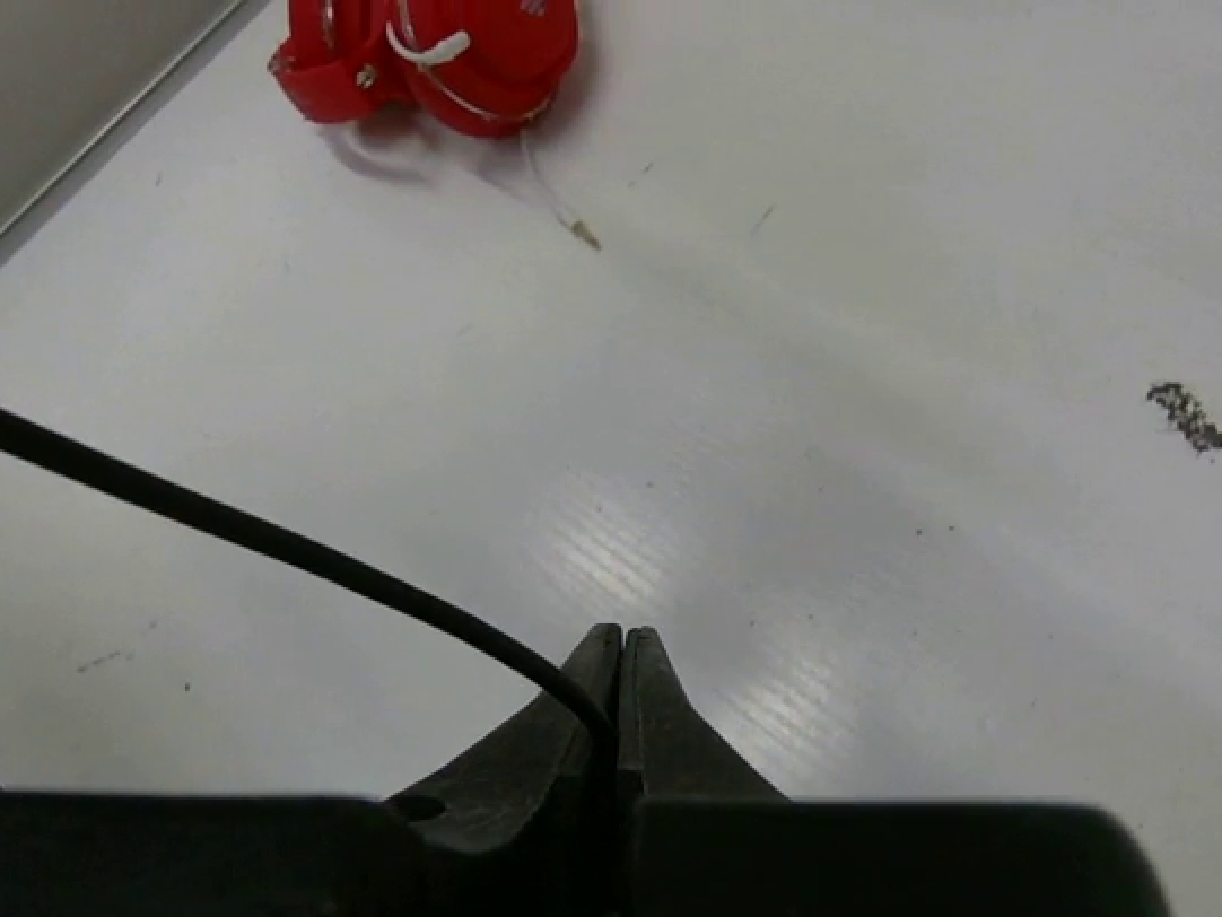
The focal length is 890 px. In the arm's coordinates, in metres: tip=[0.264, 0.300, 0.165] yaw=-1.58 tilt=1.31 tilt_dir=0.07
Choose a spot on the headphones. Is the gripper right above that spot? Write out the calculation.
Headphones: pixel (484, 66)
Going straight down, the gripper lands at: (780, 783)
Error right in the picture ≈ -0.100 m
Error up in the picture ≈ 0.291 m
Picture right, in the arm's axes = (cos(yaw), sin(yaw)) = (cos(-1.58), sin(-1.58)) = (-0.009, -1.000)
Picture up, in the arm's axes = (-sin(yaw), cos(yaw)) = (1.000, -0.009)
Move = error right × picture right + error up × picture up = -0.100 × (-0.009, -1.000) + 0.291 × (1.000, -0.009) = (0.292, 0.097) m
Goal = tip + move = (0.264, 0.300) + (0.292, 0.097) = (0.556, 0.397) m
Length of the move = √(0.292² + 0.097²) = 0.308 m
Lined up (within 0.02 m)? 0.308 ≥ 0.02, so no
